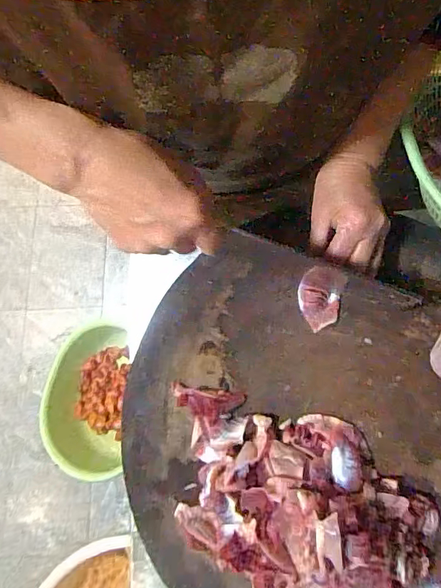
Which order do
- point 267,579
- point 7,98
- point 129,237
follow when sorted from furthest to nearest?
point 267,579 > point 129,237 > point 7,98

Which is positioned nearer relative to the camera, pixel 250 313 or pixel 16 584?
pixel 250 313

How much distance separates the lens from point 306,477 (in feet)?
1.293

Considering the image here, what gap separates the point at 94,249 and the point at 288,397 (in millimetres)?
1030

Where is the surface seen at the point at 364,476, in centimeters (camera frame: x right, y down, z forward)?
(12.4, 14.8, 39.5)

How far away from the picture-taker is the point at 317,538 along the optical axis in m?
0.357

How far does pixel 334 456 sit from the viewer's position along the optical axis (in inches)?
15.86

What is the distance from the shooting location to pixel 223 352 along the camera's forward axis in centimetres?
43.9

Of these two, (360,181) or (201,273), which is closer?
(360,181)

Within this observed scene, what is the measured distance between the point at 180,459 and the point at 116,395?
0.631 metres

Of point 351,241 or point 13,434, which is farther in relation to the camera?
point 13,434

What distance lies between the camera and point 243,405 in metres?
0.432

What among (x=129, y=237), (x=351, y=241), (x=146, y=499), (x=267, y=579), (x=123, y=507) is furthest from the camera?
(x=123, y=507)

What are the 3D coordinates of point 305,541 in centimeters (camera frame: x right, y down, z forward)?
(6.7, 17.6, 36.2)

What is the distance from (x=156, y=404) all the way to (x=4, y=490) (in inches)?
41.50

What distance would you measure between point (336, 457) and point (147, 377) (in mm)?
185

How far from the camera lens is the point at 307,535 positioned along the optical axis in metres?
0.362

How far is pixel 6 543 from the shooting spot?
1294 mm

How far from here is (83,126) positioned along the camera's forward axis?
10.96 inches

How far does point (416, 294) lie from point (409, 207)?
0.088 meters

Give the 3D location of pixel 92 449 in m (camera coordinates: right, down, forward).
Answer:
(-0.256, 0.306, 1.052)

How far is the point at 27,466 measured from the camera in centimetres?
132.6

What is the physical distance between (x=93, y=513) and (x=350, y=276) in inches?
43.76
